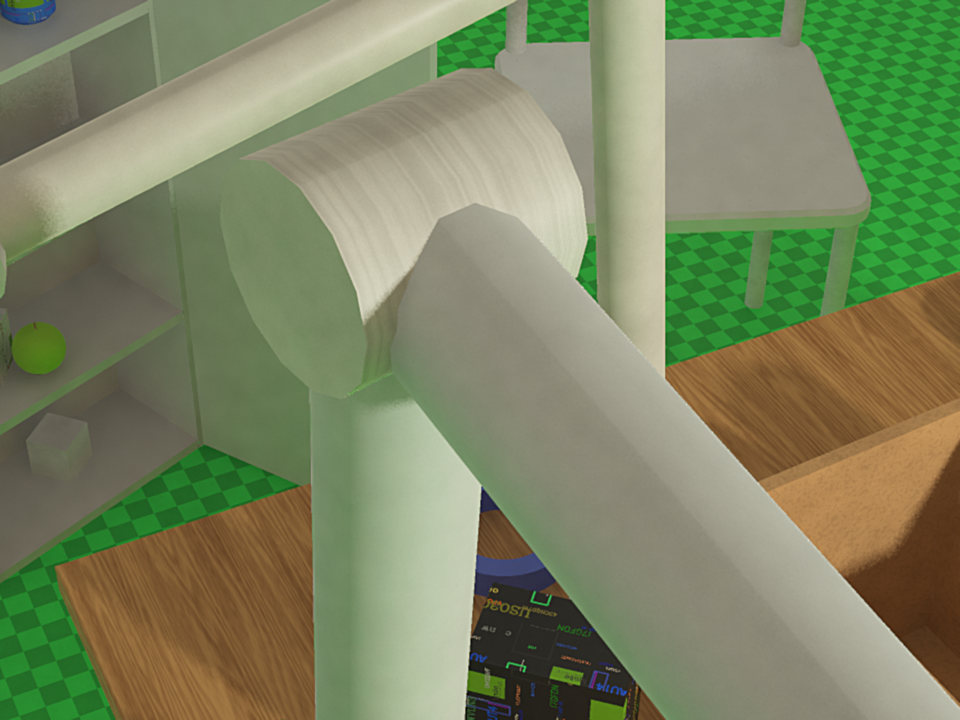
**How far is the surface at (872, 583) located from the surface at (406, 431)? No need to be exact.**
0.6 metres

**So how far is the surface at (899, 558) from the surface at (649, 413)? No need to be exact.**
0.7 metres

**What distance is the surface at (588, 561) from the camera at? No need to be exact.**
0.6 metres

